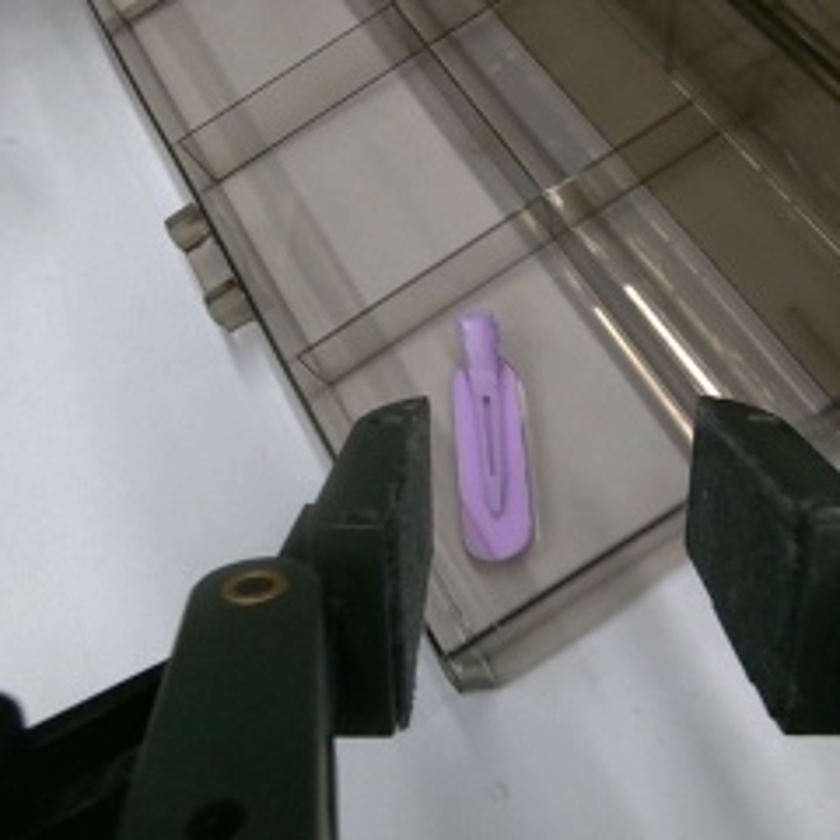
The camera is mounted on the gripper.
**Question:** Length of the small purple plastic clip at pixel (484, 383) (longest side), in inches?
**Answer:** It measures roughly 2.2 inches.

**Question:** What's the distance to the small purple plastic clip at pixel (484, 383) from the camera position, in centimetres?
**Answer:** I'd estimate 16.9 centimetres.

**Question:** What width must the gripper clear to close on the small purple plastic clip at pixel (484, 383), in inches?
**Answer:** Best guess: 0.6 inches.

